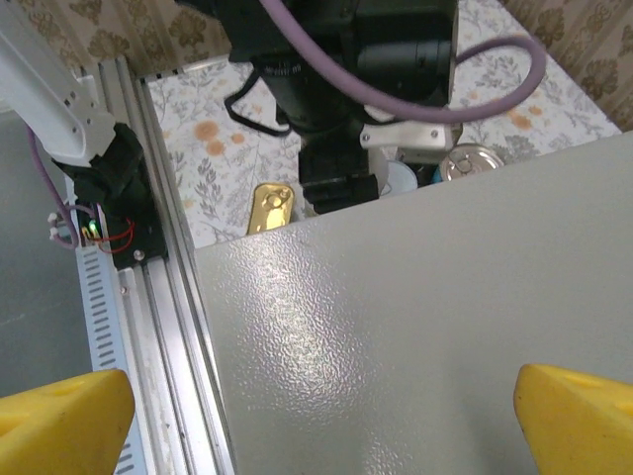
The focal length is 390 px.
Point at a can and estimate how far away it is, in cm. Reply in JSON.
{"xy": [273, 198], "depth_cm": 51.1}
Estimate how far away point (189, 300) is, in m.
0.50
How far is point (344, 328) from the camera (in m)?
0.14
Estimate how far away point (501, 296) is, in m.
0.14
